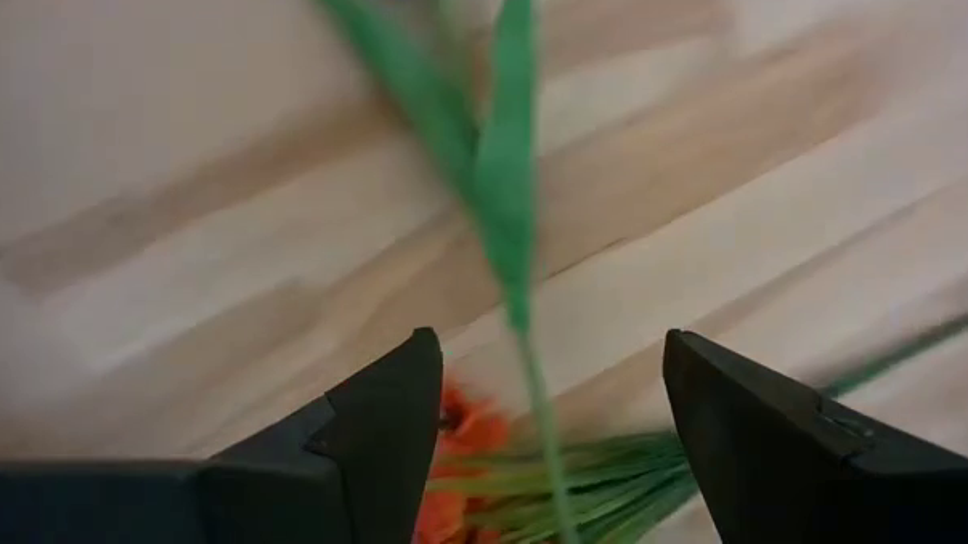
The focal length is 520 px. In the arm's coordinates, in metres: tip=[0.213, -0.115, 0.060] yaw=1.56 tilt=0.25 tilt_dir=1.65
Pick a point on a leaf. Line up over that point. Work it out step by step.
Leaf: pixel (508, 175)
Going straight down, the gripper lands at: (487, 250)
Error right in the picture ≈ 0.008 m
Error up in the picture ≈ 0.025 m
Picture right, in the arm's axes = (cos(yaw), sin(yaw)) = (cos(1.56), sin(1.56)) = (0.011, 1.000)
Picture up, in the arm's axes = (-sin(yaw), cos(yaw)) = (-1.000, 0.011)
Move = error right × picture right + error up × picture up = 0.008 × (0.011, 1.000) + 0.025 × (-1.000, 0.011) = (-0.025, 0.008) m
New position = tip + move = (0.213, -0.115) + (-0.025, 0.008) = (0.188, -0.107) m
Length of the move = √((-0.025)² + 0.008²) = 0.026 m
Lined up before moving (within 0.02 m)? 0.026 ≥ 0.02, so no
